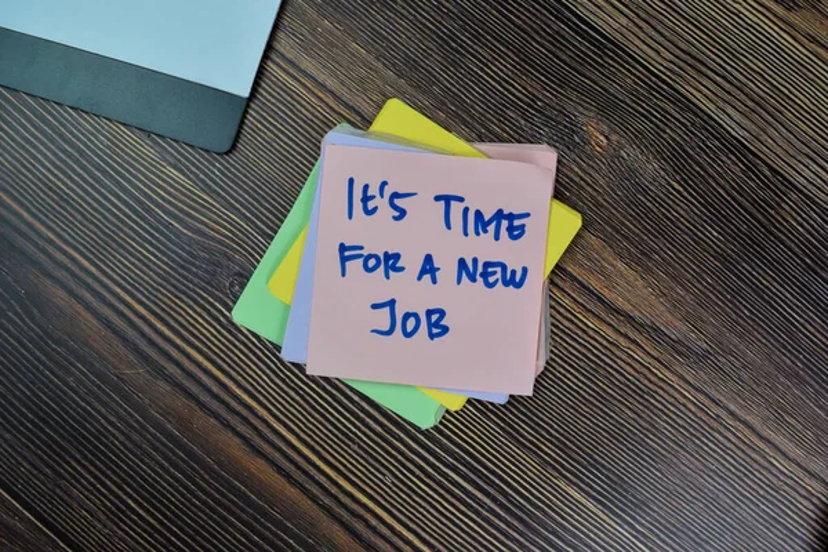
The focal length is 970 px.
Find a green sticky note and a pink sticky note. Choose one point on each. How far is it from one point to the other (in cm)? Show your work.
Green sticky note: at (278, 312), depth ≈ 32.5 cm
Pink sticky note: at (462, 255), depth ≈ 32.3 cm
Gap in the image plane ≈ 6.5 cm
Depth gap = 32.5 − 32.3 = 0.2 cm
Straight-line distance = √(gap in the image plane² + depth gap²) = √(6.5² + 0.2²) = 6.5 cm
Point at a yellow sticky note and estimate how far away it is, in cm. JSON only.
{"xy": [453, 145], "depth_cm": 32.4}
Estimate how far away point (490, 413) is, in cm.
32.7
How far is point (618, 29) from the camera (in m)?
0.328
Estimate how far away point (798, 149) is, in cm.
32.9
